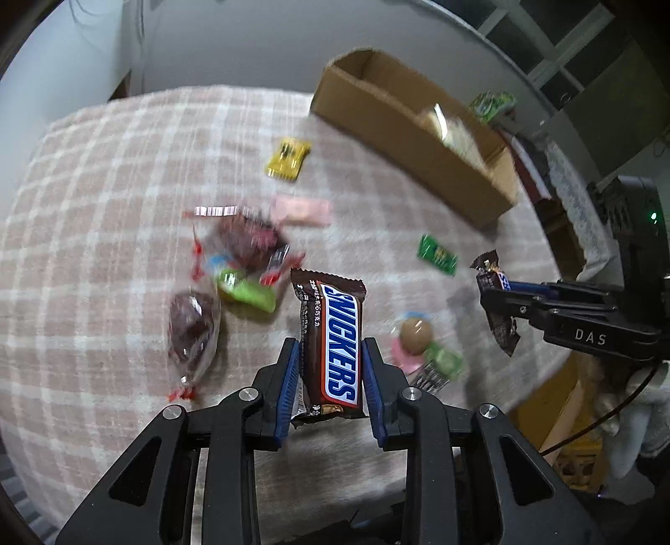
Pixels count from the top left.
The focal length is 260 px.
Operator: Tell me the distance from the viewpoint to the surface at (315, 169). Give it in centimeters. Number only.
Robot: 22.0
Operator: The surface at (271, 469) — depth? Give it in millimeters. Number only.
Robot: 130
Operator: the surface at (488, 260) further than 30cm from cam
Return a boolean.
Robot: False
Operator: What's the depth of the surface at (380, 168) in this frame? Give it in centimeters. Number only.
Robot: 25.0
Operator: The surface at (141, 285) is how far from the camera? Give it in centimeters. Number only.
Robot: 14.0
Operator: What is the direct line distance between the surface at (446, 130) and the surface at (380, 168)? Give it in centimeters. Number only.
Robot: 12.1
